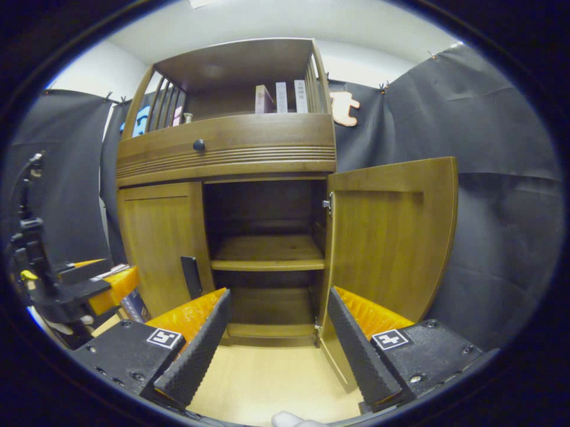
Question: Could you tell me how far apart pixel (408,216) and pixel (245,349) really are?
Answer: 26.2in

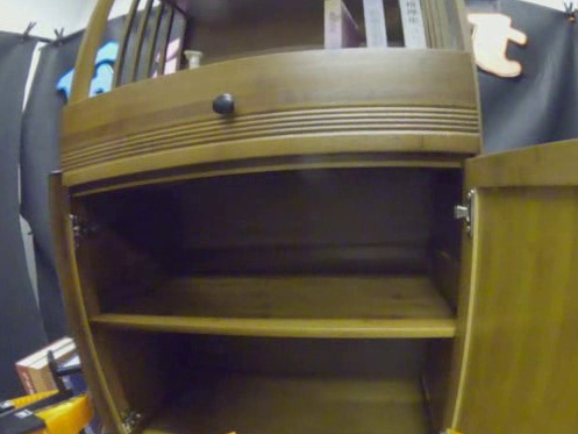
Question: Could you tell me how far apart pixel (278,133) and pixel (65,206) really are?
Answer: 12.7in

